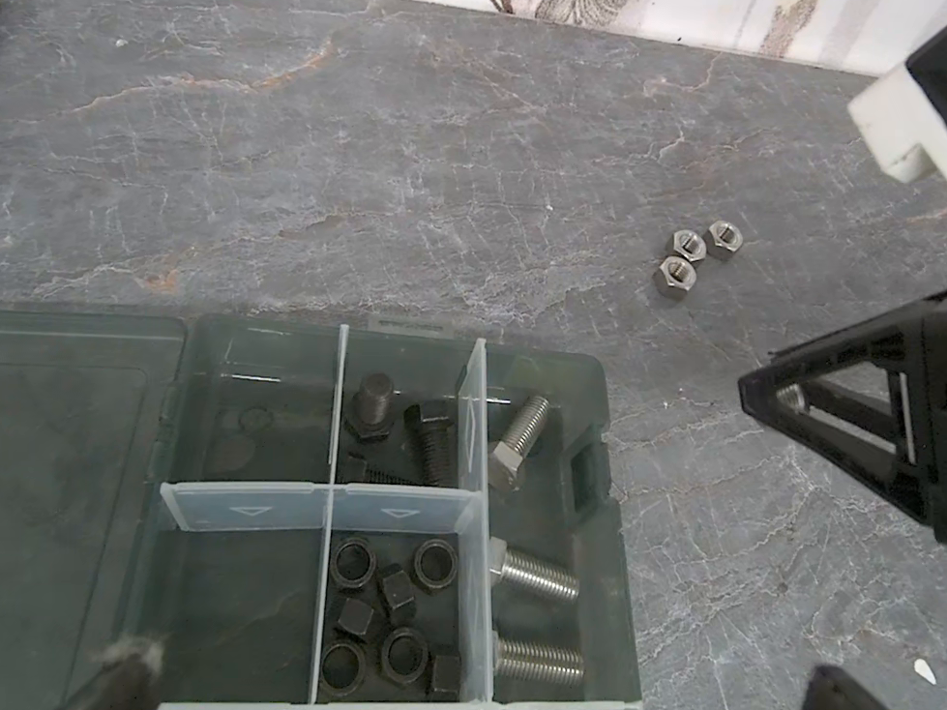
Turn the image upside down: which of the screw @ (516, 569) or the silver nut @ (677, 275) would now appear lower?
The silver nut
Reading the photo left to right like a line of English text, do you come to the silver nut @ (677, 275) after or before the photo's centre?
After
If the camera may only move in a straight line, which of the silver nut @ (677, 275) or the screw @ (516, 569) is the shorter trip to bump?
The screw
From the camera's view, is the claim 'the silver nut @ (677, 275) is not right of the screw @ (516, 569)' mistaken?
Yes
